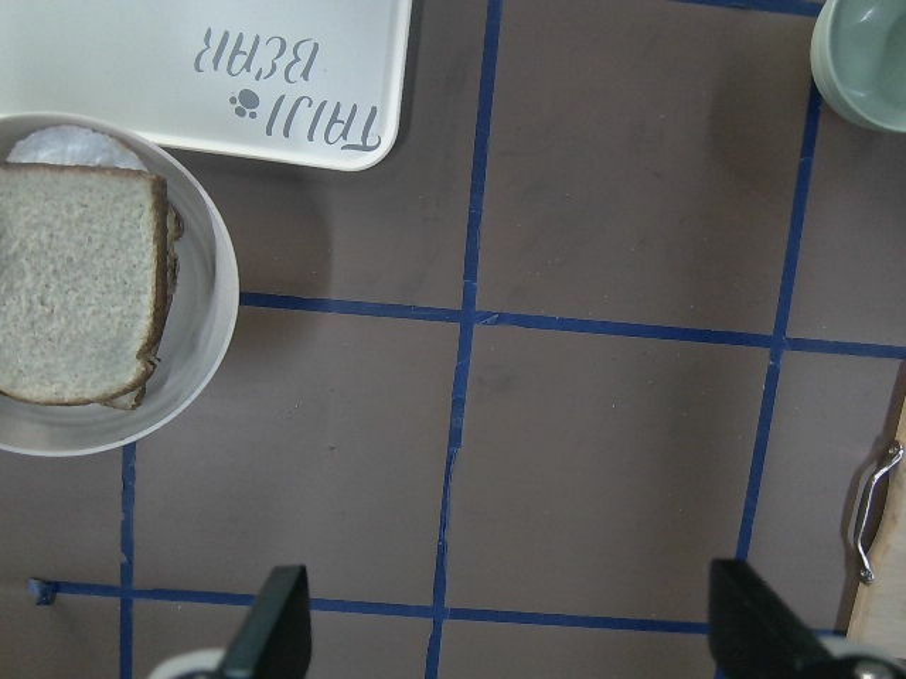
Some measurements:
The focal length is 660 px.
jaws-to-bread near (87,265) translation - left 214 mm, up 76 mm, forward 209 mm
